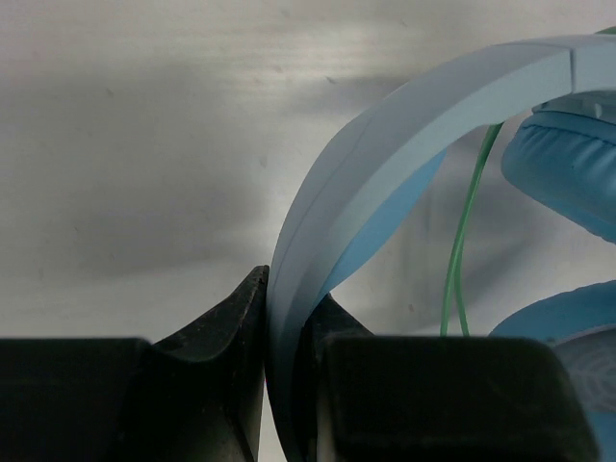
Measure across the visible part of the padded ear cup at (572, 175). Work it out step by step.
True span ≈ 2.9 cm
Opposite edges: (552, 209), (604, 122)
Span in the image = √((604 - 552)² + (209 - 122)²) = 101 px
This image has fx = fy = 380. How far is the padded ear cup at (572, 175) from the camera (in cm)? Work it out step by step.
Depth = focal length × true span / span in the image = 380 × 2.9 / 101 = 10.9 cm
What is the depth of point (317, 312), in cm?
9.7
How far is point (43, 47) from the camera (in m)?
0.14
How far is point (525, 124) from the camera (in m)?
0.13
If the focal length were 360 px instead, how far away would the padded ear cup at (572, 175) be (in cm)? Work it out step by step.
Depth = focal length × true span / span in the image = 360 × 2.9 / 101 = 10.3 cm
